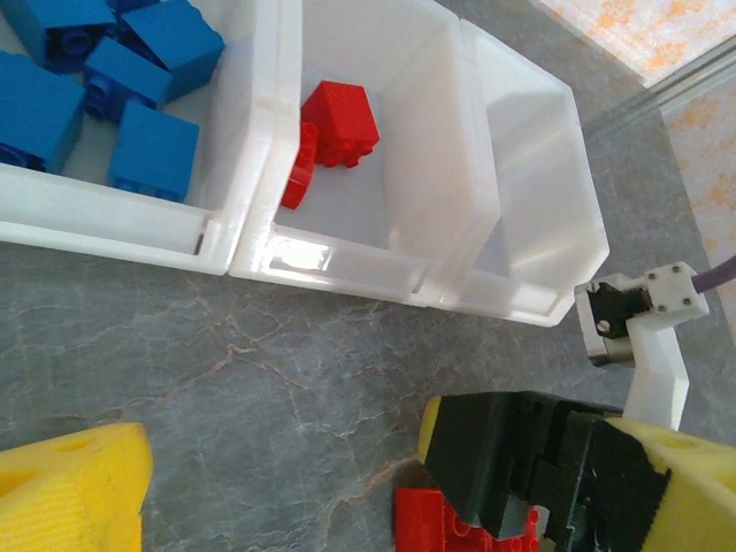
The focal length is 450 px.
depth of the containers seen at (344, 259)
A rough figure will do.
Around 23 centimetres.

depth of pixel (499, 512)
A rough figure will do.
Around 19 centimetres.

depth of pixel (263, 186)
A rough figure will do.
Around 19 centimetres.

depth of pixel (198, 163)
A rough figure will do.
Around 24 centimetres.

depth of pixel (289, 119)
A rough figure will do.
Around 19 centimetres.

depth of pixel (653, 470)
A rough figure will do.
Around 7 centimetres.

